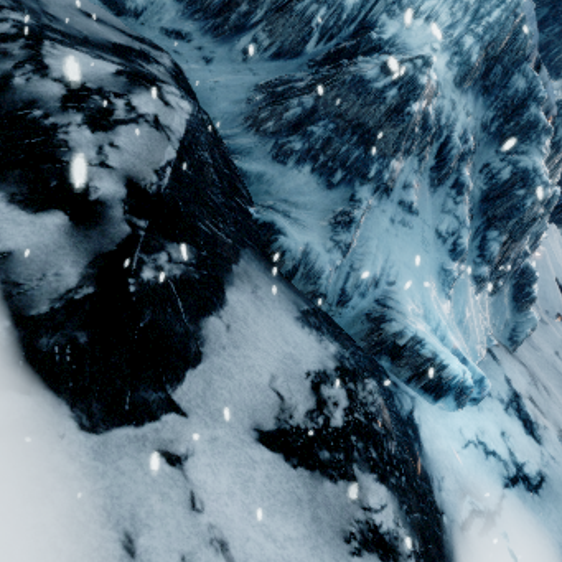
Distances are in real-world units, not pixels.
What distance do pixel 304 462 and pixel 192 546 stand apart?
1.66 meters

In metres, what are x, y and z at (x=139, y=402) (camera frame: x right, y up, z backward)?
(-1.38, -1.18, -4.93)

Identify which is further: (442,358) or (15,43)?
(442,358)

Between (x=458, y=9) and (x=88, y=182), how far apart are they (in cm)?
949

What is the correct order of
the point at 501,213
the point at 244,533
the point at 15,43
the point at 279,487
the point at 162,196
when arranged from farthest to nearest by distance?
the point at 501,213, the point at 15,43, the point at 162,196, the point at 279,487, the point at 244,533

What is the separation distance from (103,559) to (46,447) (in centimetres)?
103

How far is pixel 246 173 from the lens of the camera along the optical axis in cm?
917

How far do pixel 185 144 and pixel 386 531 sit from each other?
5.36 metres

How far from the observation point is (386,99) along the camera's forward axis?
9693mm

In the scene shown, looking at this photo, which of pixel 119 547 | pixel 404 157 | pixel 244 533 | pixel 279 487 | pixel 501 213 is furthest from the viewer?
pixel 501 213

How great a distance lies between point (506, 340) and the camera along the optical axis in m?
13.4

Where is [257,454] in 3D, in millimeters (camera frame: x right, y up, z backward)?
(-265, -1805, -5455)

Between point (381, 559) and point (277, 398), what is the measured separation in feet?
6.53

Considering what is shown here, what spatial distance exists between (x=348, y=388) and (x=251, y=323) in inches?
58.2

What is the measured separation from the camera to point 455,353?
10195 millimetres

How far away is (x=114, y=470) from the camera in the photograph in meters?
4.51

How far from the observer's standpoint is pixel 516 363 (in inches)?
509

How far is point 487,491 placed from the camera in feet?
29.3

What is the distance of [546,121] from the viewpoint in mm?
12930

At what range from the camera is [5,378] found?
4.49 m

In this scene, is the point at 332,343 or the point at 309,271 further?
the point at 309,271

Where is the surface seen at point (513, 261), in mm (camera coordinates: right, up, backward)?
(5534, 461, -13487)
